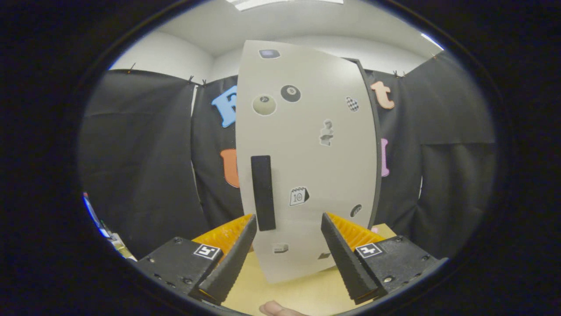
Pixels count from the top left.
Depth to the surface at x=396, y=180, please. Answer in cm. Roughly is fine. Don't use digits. eighty-one centimetres
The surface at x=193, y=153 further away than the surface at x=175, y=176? yes
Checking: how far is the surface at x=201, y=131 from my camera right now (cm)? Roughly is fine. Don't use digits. ninety-six centimetres
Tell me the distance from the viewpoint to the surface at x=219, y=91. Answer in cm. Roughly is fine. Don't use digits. ninety-six centimetres
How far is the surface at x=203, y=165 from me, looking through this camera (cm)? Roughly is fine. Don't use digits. ninety-seven centimetres
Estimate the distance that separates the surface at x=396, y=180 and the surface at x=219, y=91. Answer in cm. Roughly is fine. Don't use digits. one hundred fifty-nine centimetres
